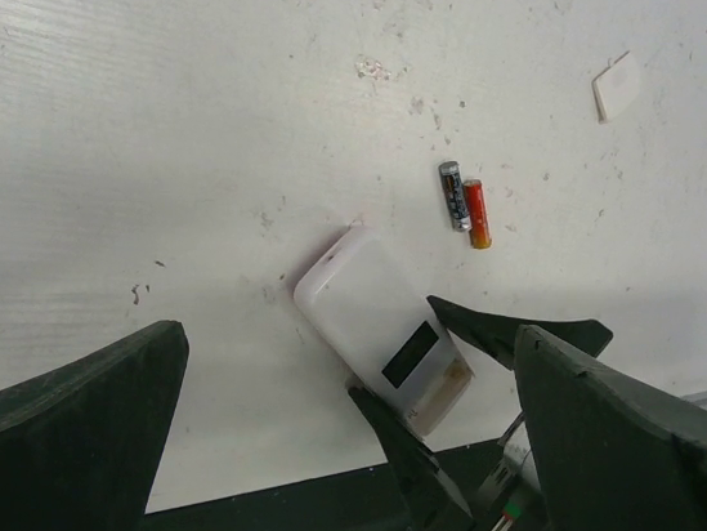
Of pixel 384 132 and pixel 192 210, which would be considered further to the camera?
pixel 384 132

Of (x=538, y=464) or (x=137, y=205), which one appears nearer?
(x=538, y=464)

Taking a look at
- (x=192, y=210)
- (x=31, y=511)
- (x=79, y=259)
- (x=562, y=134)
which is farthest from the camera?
(x=562, y=134)

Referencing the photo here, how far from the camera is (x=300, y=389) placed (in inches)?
11.79

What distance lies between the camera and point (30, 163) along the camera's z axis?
0.675 ft

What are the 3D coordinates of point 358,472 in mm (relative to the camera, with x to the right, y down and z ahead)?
(3, 126, 338)

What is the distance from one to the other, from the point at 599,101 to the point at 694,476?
370 millimetres

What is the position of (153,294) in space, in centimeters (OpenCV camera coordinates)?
(-8.6, 1.3, 24.3)

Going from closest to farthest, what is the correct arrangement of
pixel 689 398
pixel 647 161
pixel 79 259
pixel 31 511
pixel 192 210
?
pixel 31 511, pixel 79 259, pixel 192 210, pixel 647 161, pixel 689 398

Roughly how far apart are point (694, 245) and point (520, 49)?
31.6 centimetres

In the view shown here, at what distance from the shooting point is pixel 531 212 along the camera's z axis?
37.2 centimetres

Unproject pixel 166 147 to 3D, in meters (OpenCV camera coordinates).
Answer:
(-0.077, -0.048, 0.231)

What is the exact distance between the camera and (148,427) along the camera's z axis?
0.412 ft

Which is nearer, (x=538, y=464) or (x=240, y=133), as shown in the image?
(x=538, y=464)

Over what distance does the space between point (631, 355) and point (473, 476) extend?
0.205 m

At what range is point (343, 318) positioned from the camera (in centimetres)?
27.3

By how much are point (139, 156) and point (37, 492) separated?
166mm

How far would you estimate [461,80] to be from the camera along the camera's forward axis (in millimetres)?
311

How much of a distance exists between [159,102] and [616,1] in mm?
316

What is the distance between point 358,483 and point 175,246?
0.623ft

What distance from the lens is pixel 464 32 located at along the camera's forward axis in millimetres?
304

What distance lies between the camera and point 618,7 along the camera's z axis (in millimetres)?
374

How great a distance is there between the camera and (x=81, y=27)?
0.204 metres
